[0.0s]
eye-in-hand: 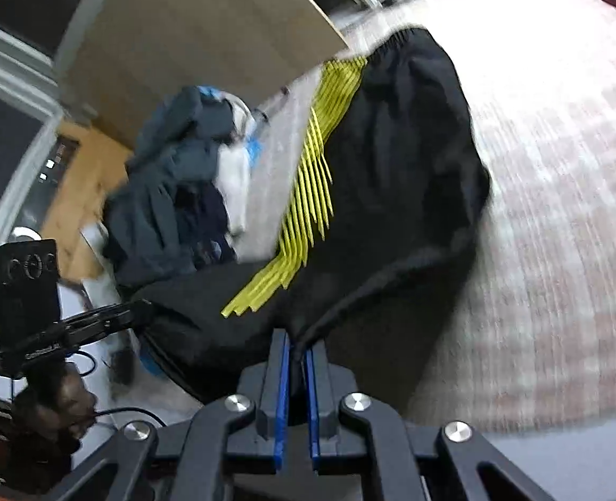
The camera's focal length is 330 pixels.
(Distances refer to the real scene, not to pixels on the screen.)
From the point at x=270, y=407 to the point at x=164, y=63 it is 65 centimetres.
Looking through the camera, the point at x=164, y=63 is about 51 centimetres away.
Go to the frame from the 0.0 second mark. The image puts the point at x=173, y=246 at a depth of 45 centimetres.
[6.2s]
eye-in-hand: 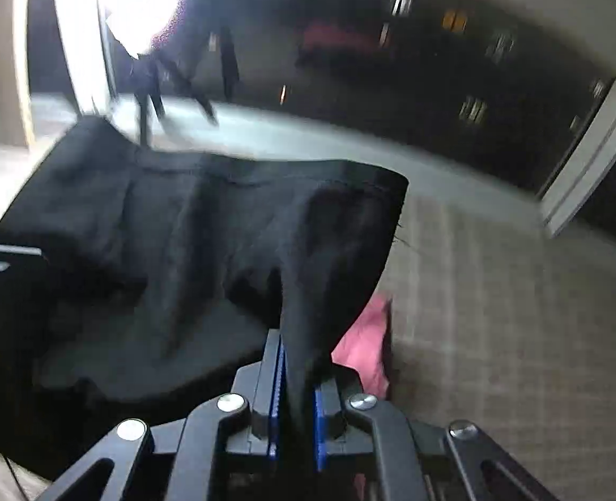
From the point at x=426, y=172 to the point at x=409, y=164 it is 3 centimetres.
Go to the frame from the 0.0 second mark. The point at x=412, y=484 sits 5 centimetres from the camera.
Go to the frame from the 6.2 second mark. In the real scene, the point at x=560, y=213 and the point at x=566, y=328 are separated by 23 centimetres, point to point.
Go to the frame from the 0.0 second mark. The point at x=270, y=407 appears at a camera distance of 8 centimetres.
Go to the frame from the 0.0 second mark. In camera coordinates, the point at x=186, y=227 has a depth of 47 centimetres.
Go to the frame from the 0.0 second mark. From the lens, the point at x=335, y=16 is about 53 centimetres away.
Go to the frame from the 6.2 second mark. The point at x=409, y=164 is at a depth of 55 centimetres.
